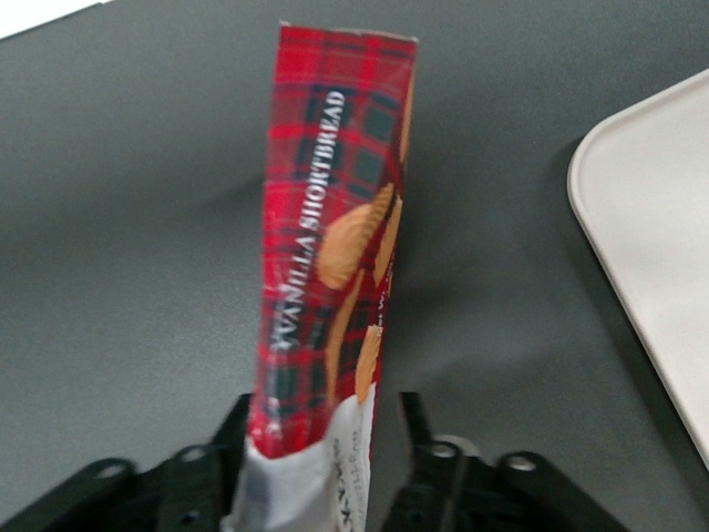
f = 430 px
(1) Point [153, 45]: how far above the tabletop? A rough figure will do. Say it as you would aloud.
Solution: Zero centimetres
